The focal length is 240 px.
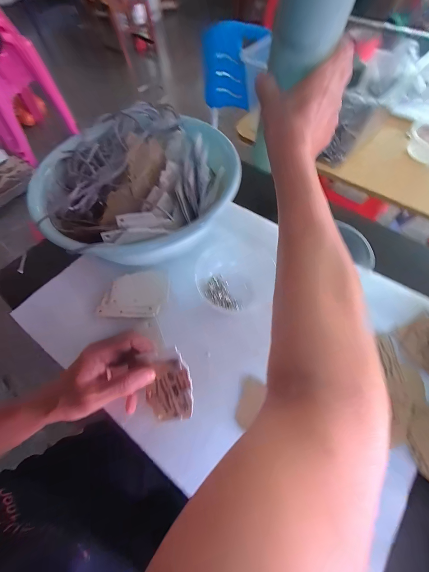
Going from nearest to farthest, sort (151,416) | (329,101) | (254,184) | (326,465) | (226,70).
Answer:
(326,465)
(329,101)
(151,416)
(254,184)
(226,70)

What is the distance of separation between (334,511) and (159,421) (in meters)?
0.219

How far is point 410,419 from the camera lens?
27.0cm

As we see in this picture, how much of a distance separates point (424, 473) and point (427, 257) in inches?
10.88

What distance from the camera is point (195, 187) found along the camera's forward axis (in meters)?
0.361

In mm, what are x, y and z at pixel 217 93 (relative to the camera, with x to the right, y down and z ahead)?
(9, -766, 984)

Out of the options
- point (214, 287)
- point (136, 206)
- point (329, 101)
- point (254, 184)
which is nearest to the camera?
point (329, 101)

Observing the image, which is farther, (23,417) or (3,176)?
(3,176)

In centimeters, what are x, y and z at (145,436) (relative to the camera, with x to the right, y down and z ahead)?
(-7.9, 17.1, 27.2)

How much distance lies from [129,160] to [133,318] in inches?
8.68

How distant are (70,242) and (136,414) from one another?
0.222 m

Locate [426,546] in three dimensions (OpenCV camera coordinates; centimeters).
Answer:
(22.4, 27.7, 25.2)

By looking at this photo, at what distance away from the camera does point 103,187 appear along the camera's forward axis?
1.107 ft

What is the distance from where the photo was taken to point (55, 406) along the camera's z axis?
0.249m

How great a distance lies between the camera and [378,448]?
122 mm

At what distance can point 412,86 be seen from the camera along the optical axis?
64.2 centimetres

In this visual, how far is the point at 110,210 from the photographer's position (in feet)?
1.011

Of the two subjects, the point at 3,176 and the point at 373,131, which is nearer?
the point at 373,131

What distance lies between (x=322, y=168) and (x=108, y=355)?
55.9cm

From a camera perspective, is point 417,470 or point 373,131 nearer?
point 417,470

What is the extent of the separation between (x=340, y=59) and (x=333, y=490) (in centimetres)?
34.2

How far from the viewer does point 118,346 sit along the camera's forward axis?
10.34 inches

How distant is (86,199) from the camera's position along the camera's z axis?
345 mm
